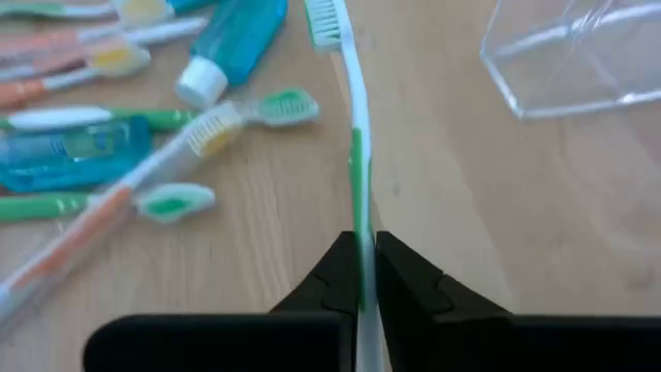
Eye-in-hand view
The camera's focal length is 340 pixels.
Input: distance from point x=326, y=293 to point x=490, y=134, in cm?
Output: 14.8 cm
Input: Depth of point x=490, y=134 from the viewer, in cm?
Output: 17.6 cm
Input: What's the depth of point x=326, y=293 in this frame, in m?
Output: 0.064 m
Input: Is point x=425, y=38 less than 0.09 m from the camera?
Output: nope
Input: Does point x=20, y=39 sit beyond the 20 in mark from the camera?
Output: nope
